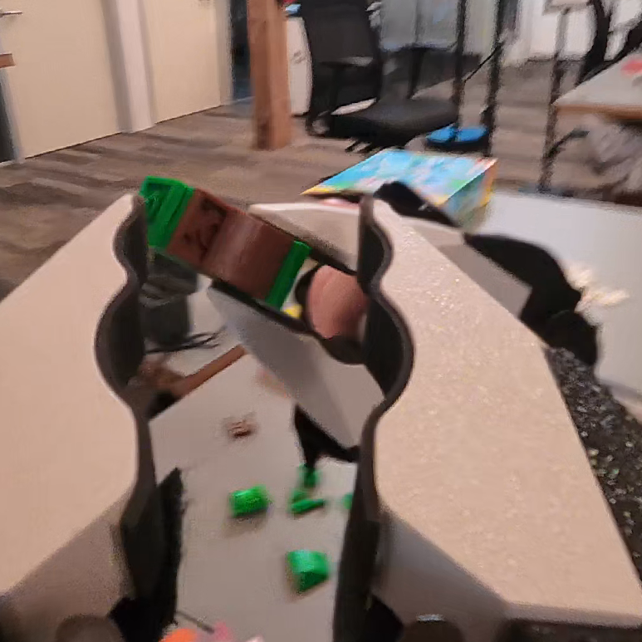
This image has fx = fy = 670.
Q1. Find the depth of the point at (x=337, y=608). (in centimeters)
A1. 40.4 cm.

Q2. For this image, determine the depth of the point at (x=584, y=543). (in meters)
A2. 0.073 m.

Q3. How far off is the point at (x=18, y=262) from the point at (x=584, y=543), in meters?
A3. 2.893 m.

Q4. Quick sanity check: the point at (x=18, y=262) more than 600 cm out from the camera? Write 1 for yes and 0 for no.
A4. 0

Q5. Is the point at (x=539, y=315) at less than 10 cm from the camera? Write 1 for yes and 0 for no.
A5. 0

